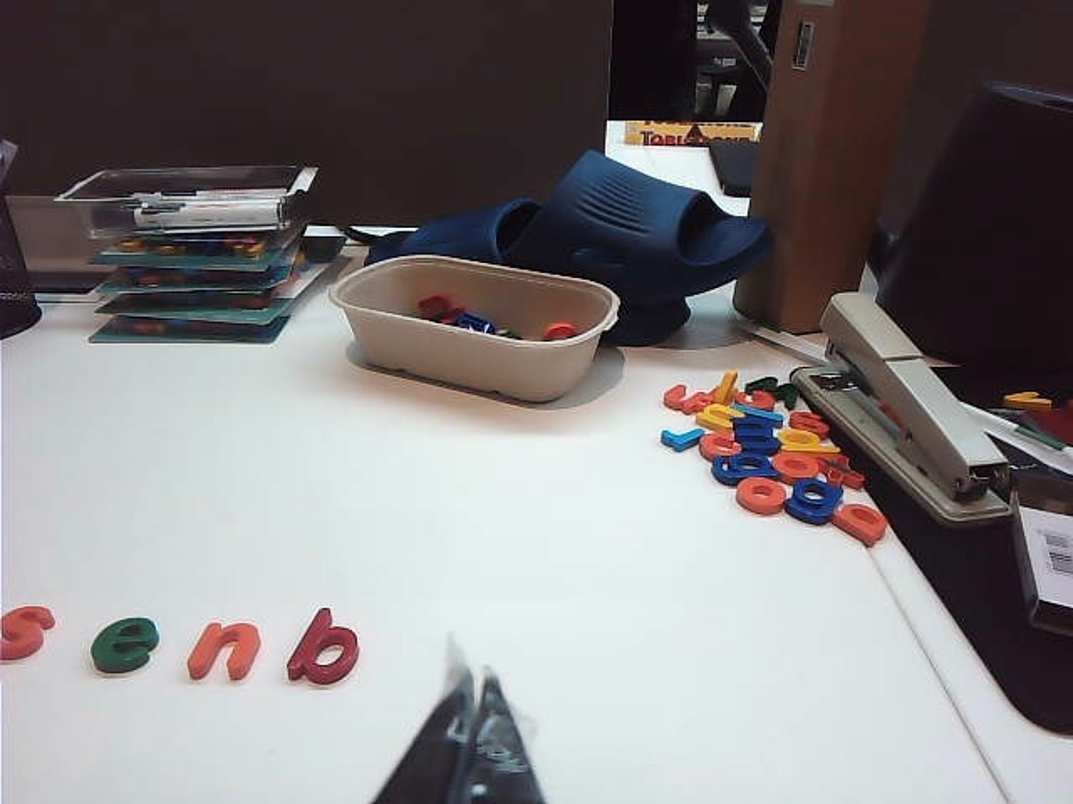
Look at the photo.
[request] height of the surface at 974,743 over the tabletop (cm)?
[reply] 0.0 centimeters.
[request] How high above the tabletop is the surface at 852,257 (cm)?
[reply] 5.7 centimeters.
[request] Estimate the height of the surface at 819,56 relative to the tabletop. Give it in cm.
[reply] 18.8 centimeters.
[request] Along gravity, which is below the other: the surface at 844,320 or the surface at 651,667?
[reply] The surface at 651,667.
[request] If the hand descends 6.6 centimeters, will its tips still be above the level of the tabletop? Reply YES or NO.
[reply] YES.
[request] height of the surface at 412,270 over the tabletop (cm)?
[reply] 4.2 centimeters.
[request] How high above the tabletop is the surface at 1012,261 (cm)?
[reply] 7.3 centimeters.
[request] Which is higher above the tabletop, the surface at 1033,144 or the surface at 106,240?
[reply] The surface at 1033,144.
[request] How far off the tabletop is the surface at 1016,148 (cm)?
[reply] 14.1 centimeters.
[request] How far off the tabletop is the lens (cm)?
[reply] 23.2 centimeters.
